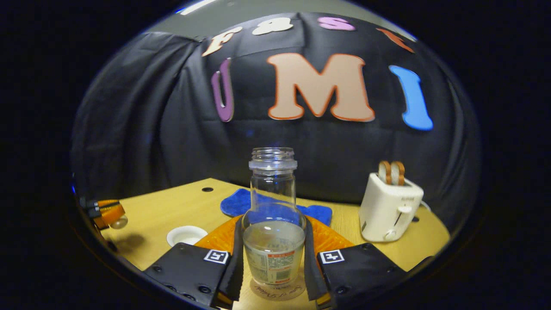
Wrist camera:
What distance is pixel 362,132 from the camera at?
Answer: ~41.5 cm.
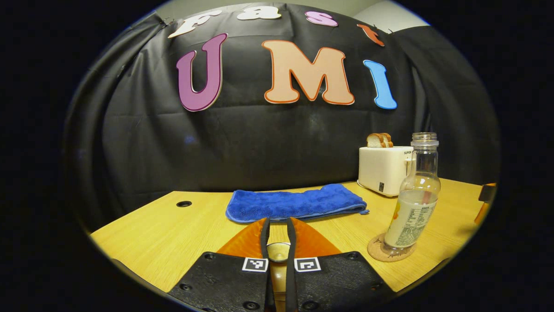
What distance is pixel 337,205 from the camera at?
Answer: ~28.1 cm.
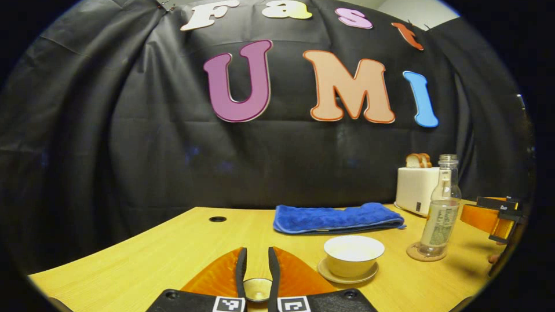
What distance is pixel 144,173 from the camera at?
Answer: ~51.2 cm.
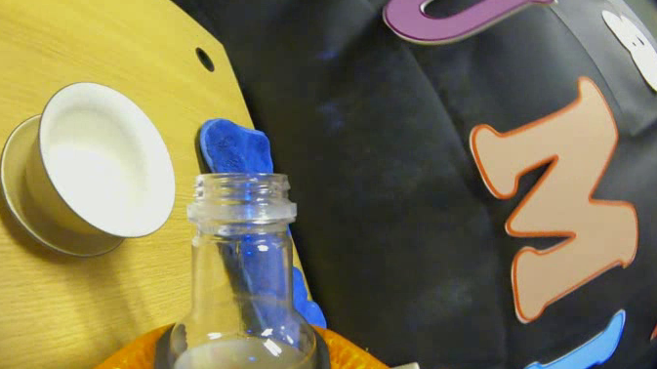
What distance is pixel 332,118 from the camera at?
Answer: ~58.5 cm.
